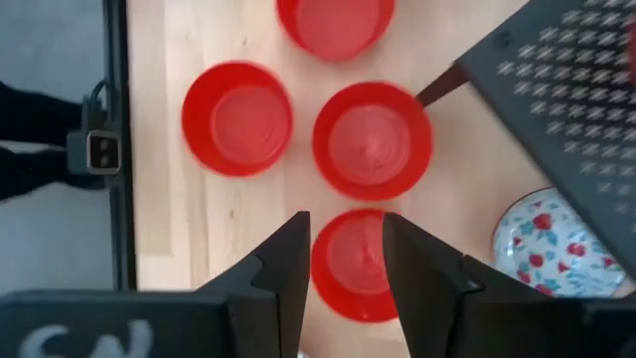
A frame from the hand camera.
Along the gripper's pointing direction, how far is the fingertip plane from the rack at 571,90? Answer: 11.6 cm
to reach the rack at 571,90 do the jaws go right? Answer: yep
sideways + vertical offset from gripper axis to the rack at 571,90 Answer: right 15.2 cm; up 3.7 cm
